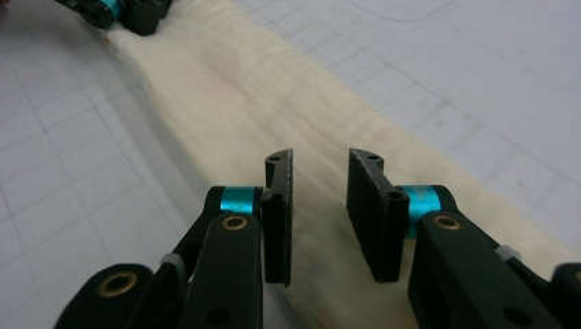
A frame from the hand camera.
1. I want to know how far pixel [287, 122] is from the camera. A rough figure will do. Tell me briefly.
Its depth is about 14 cm.
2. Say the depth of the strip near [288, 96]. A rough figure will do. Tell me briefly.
I'd estimate 15 cm.
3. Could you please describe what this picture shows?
A black gripper with blue-banded fingers is held open above a cream-coloured cloth lying on a white surface marked with grid lines, with part of another black device at the top left.
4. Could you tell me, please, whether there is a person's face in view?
No, there isn't.
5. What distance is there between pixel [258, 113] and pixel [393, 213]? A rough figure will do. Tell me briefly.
Around 9 cm, point to point.
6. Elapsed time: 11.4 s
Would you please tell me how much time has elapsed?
The elapsed time is 11.4 s.
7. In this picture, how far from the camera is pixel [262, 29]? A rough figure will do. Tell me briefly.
About 18 cm from the camera.
